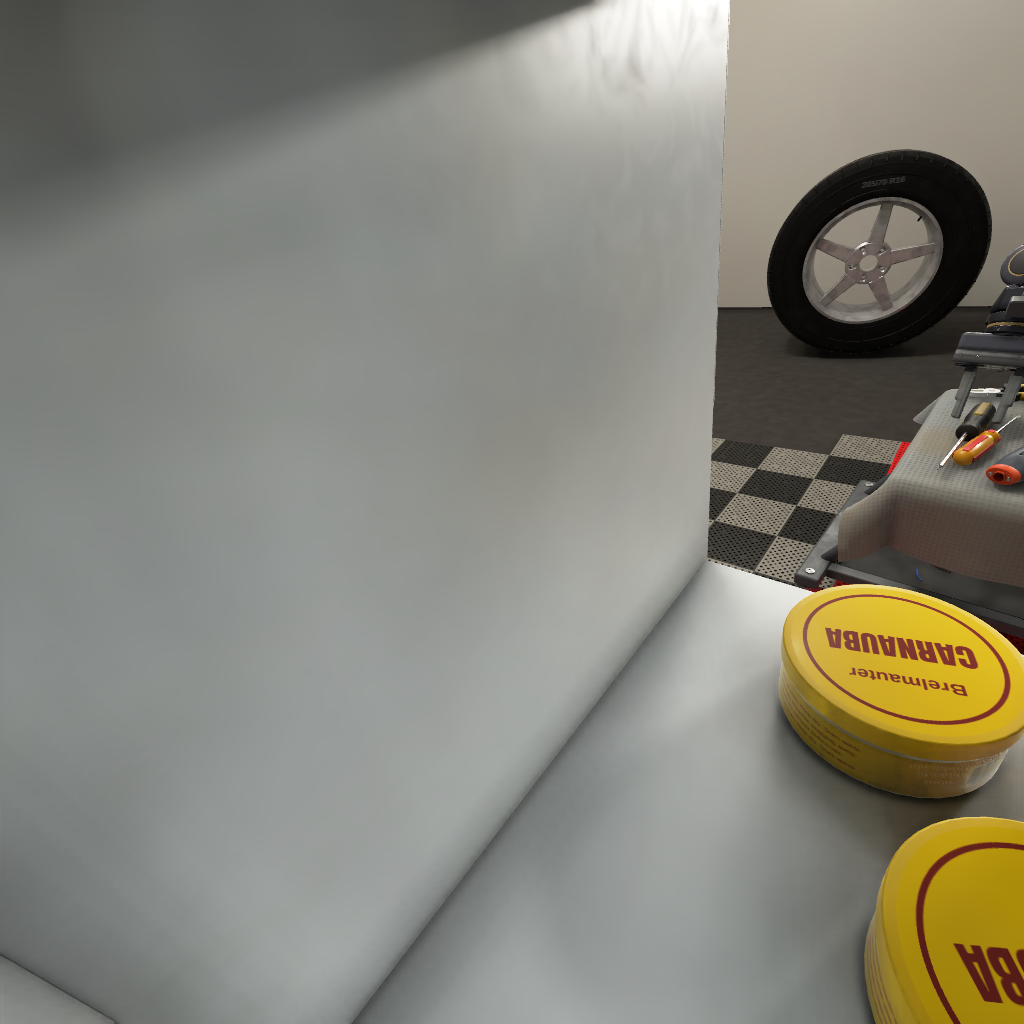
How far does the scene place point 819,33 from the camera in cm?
226.8

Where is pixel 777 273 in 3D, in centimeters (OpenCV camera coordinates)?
(105.7, -95.0, 208.2)

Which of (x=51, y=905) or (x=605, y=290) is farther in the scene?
(x=605, y=290)

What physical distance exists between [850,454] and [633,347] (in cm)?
153.8

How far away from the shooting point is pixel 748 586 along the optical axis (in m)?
0.400

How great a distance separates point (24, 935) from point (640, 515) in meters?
0.292

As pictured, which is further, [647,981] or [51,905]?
[647,981]

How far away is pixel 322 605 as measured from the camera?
0.162 meters

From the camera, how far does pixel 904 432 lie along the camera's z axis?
62.07 inches

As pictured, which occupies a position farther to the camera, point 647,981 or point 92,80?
point 647,981

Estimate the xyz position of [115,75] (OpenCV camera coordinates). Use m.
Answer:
(-0.075, -0.083, 0.099)

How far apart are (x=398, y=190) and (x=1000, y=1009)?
30.7cm

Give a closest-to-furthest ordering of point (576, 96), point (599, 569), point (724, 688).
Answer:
point (576, 96)
point (599, 569)
point (724, 688)

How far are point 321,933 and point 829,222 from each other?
96.54 inches

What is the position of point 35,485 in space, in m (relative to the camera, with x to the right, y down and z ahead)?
(-0.095, -0.005, 0.104)

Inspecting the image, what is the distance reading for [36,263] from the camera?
97mm

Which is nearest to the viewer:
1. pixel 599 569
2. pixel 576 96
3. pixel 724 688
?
pixel 576 96

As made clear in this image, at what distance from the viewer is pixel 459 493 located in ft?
0.643

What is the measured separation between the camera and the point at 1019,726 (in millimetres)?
233

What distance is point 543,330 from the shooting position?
0.210 metres

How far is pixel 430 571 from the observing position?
194mm

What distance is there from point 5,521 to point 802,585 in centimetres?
110.3

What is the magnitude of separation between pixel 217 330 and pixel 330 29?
77mm
